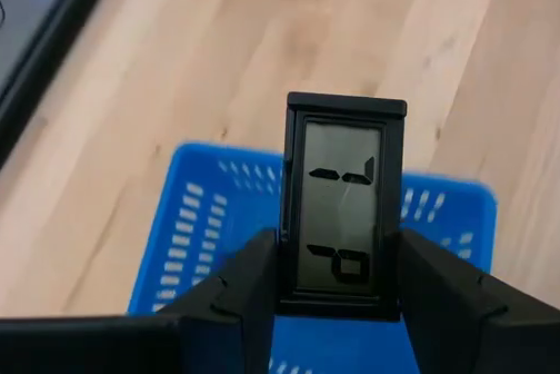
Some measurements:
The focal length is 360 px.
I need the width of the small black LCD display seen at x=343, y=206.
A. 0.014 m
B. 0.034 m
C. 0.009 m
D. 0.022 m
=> B.
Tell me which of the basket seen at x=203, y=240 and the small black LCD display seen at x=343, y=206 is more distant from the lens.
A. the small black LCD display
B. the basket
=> B.
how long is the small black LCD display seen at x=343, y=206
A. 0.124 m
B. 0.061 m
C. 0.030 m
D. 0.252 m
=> B.
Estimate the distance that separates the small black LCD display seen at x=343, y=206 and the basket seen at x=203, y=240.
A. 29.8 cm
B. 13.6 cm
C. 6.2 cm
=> B.
